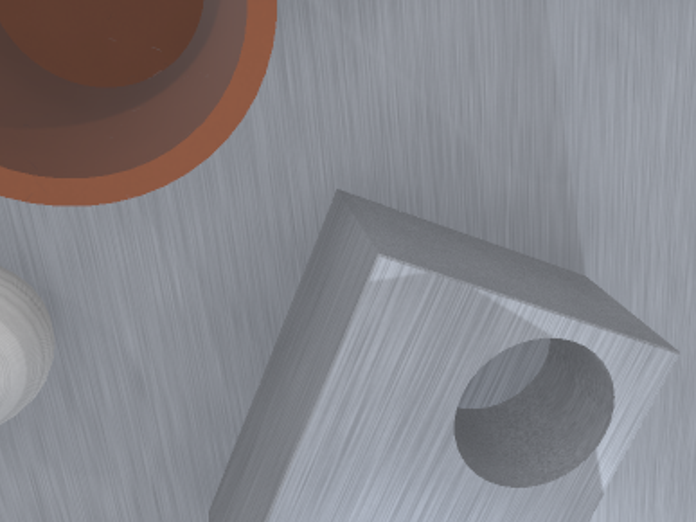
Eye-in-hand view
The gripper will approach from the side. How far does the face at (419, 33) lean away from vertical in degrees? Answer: 90°
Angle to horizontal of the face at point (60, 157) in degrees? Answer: 85°
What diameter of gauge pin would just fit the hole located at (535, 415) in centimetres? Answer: 3.9 centimetres
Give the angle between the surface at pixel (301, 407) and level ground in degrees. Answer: 90°
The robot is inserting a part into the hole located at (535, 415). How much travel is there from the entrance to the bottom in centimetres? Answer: 3.7 centimetres
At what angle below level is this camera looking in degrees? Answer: 67°
